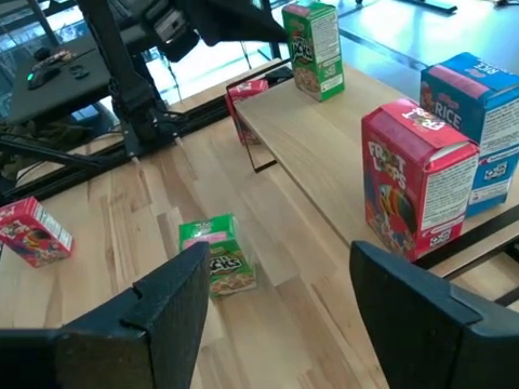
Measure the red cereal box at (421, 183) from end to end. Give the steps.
True span ≈ 11.0 cm
Opposite edges: (418, 107), (424, 254)
Apparent span = √((424 - 418)² + (254 - 107)²) = 147 px
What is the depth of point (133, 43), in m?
1.03
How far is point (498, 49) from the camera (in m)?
2.33
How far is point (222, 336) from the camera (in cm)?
45.7
